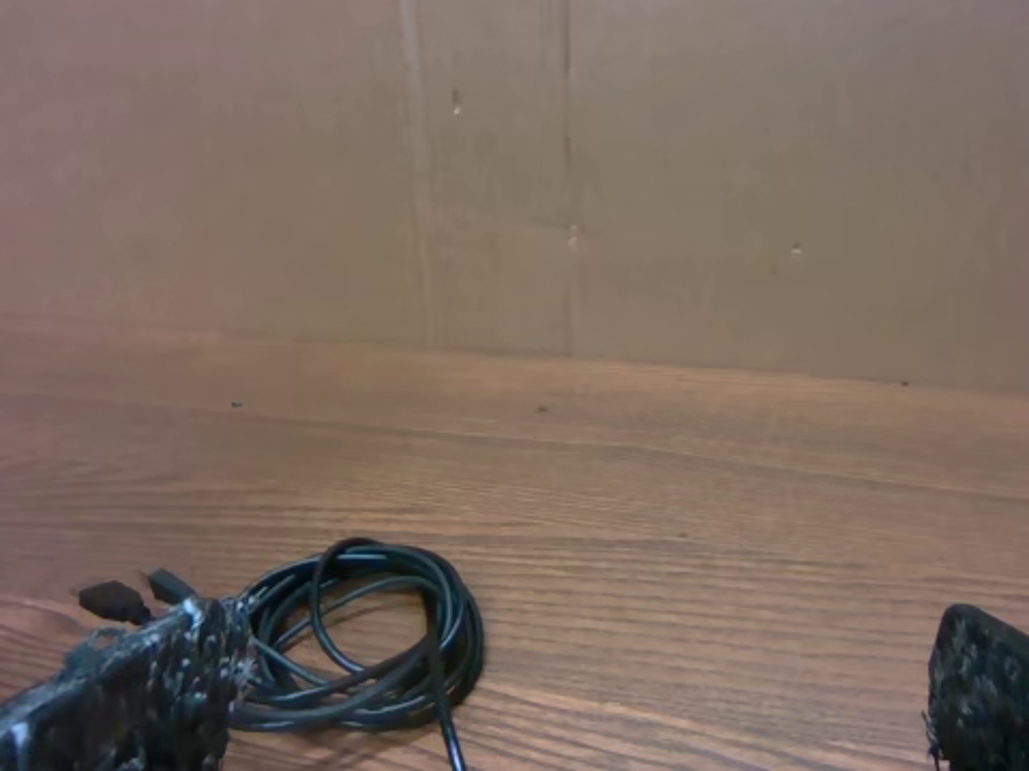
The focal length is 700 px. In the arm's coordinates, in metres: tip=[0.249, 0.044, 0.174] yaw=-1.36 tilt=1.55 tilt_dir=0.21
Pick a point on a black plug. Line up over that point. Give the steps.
Black plug: pixel (118, 607)
Spot straight below the gripper: below the image
Error right in the image ≈ -0.247 m
Error up in the image ≈ 0.197 m
Image right, in the arm's axes = (cos(yaw), sin(yaw)) = (cos(-1.36), sin(-1.36)) = (0.209, -0.978)
Image up, in the arm's axes = (-sin(yaw), cos(yaw)) = (0.978, 0.209)
Move = error right × image right + error up × image up = -0.247 × (0.209, -0.978) + 0.197 × (0.978, 0.209) = (0.141, 0.283) m
Target = tip + move = (0.249, 0.044) + (0.141, 0.283) = (0.390, 0.327) m
Distance to move = √(0.141² + 0.283²) = 0.316 m
Already lined up (within 0.02 m)? 0.316 ≥ 0.02, so no
